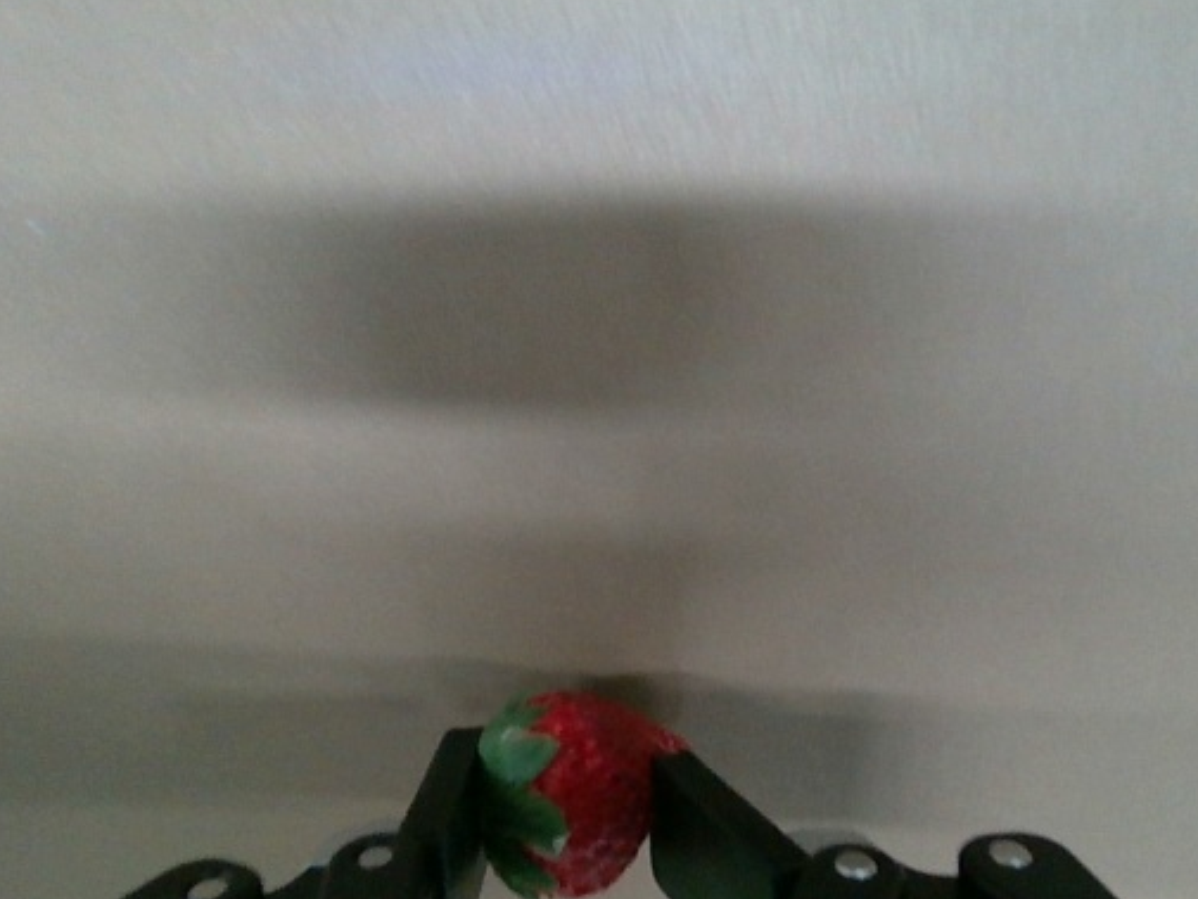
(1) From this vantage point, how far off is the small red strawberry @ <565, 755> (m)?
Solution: approx. 0.133 m
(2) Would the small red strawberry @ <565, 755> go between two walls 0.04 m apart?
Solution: yes
